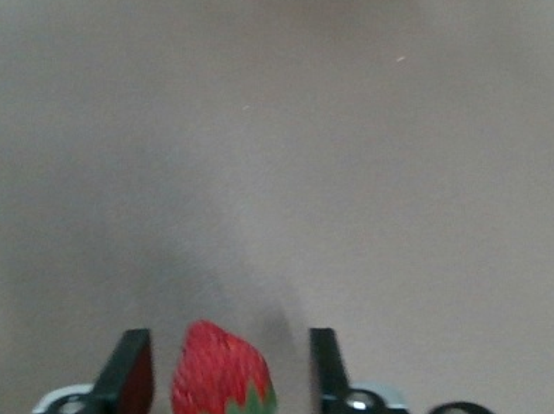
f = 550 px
up-down alignment to the small strawberry at <224, 396>, tool frame (millimetres): down: 7
camera range to the small strawberry at <224, 396> (millimetres): 162
the small strawberry at <224, 396> sideways correction (millimetres): left: 2
